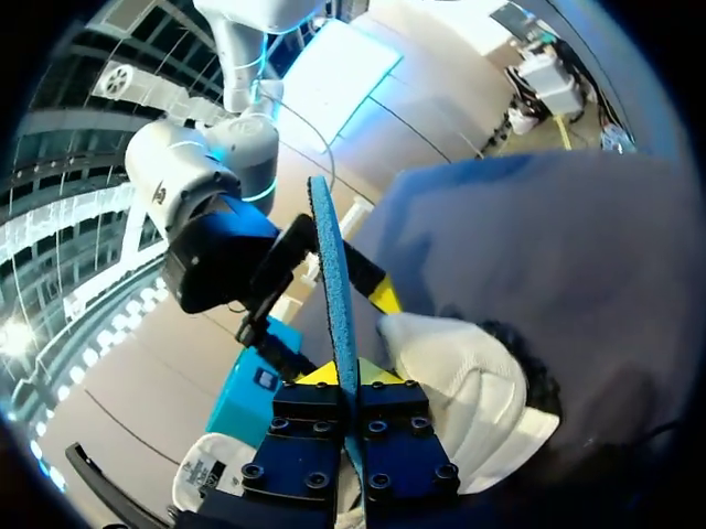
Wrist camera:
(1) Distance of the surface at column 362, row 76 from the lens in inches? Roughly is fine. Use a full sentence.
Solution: The estimated depth of the surface at column 362, row 76 from the camera is 51 inches.
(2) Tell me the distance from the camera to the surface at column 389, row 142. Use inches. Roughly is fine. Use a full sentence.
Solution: Measured from the camera, the surface at column 389, row 142 is 71 inches away.
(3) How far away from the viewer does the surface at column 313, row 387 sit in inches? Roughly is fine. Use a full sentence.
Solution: From where the picture was taken, the surface at column 313, row 387 is about 3 inches away.
